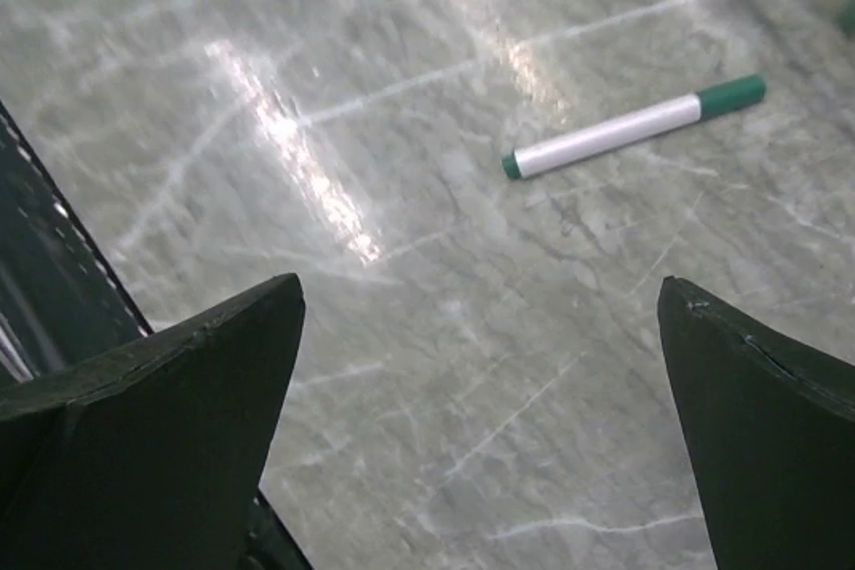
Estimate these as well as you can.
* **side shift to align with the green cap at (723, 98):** Right: 10.6 cm
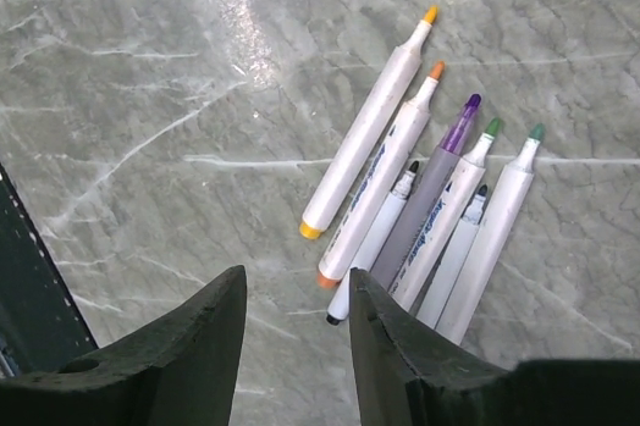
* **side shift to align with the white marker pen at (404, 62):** Right: 4.3 cm
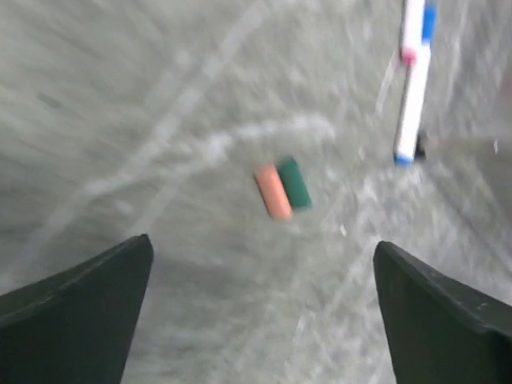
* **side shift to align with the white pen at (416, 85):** Right: 10.9 cm
